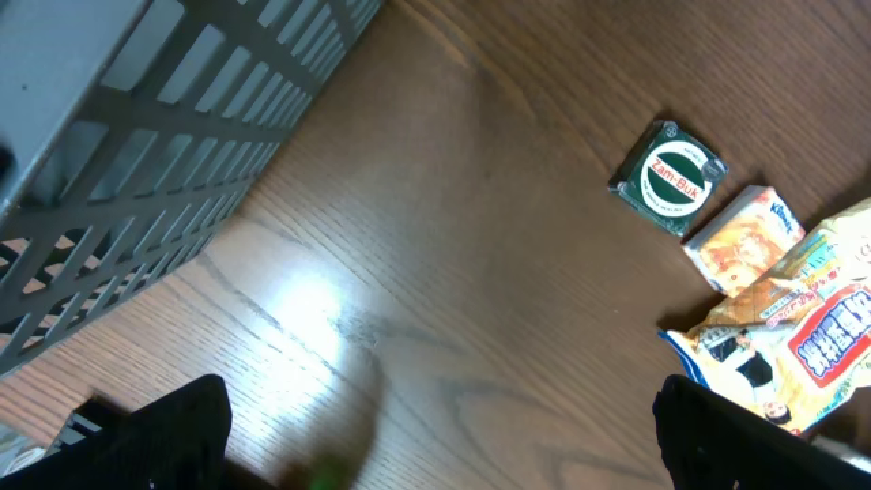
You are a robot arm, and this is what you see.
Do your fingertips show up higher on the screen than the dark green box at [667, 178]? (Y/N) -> N
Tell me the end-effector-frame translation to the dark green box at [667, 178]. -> right by 170 millimetres, down by 27 millimetres and forward by 246 millimetres
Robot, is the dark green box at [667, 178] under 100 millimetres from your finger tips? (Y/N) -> N
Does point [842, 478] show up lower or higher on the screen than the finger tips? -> lower
